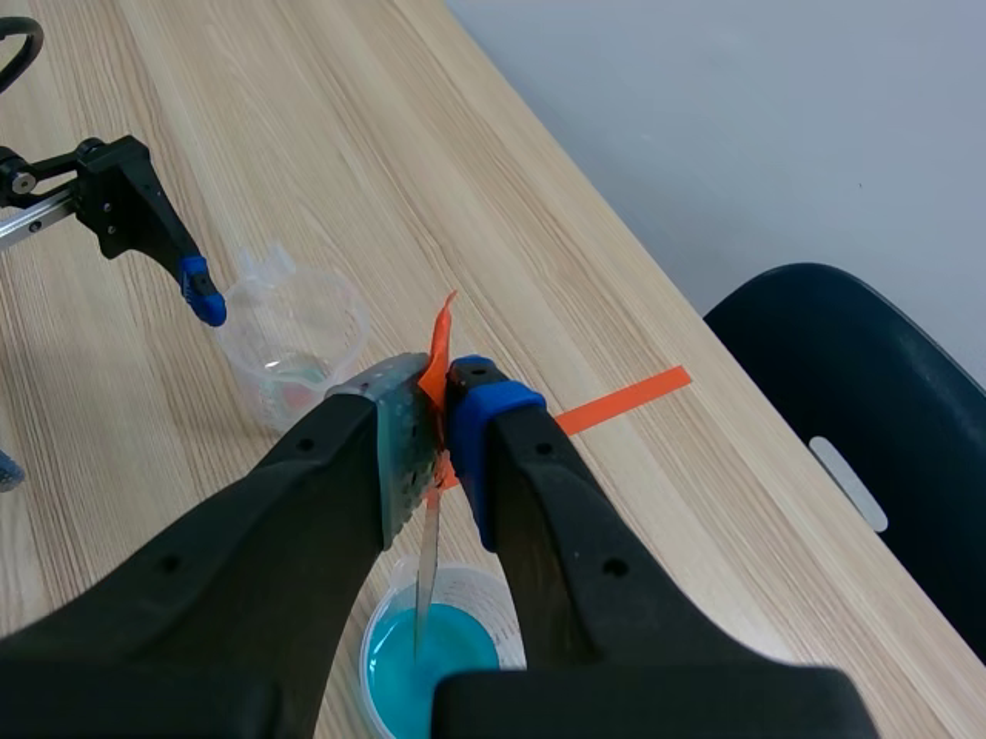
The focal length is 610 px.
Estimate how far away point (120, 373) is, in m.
0.422
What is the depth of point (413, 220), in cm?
58.4
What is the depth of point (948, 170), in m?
0.819
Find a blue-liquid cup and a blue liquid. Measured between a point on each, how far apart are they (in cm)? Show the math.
Blue-liquid cup: pixel (478, 593), depth ≈ 40.3 cm
Blue liquid: pixel (456, 645), depth ≈ 36.7 cm
Gap across the image ≈ 2.2 cm
Depth gap = 40.3 − 36.7 = 3.6 cm
Straight-line distance = √(gap across the image² + depth gap²) = √(2.2² + 3.6²) = 4.2 cm
